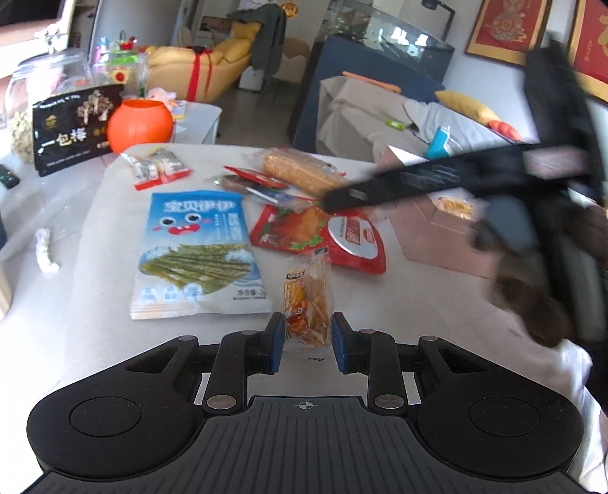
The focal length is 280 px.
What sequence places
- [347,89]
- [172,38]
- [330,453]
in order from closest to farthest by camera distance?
1. [330,453]
2. [347,89]
3. [172,38]

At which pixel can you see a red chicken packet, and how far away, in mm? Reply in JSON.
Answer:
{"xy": [323, 236], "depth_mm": 253}

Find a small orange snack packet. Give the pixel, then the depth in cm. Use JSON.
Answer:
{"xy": [308, 300], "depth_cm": 15.3}

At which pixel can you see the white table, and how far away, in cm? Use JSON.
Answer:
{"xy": [95, 342], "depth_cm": 13.0}

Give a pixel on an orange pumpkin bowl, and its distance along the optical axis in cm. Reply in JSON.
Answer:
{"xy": [140, 125], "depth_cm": 45.2}

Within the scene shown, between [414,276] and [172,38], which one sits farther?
[172,38]

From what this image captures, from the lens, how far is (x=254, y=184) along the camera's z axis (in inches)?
11.65

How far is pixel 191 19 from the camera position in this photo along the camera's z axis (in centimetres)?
379.7

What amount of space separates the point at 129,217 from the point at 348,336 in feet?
0.722

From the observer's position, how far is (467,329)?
0.235 metres

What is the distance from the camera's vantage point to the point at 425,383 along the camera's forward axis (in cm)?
7.8

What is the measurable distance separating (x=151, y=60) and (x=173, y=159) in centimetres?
155.6

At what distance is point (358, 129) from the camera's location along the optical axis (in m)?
1.286

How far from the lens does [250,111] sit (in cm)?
256.8

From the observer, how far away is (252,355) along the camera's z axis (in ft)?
0.293

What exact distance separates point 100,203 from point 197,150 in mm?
169

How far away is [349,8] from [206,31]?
390.6 cm

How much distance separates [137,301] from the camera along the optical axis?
0.150 m

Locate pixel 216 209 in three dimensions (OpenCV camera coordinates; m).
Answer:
(-0.078, -0.037, 0.242)

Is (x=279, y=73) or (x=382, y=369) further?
(x=279, y=73)

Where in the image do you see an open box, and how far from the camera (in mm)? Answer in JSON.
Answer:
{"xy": [437, 228], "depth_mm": 272}

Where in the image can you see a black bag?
(72,133)

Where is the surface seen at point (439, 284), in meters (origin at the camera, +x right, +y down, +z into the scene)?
(0.143, 0.036, 0.278)
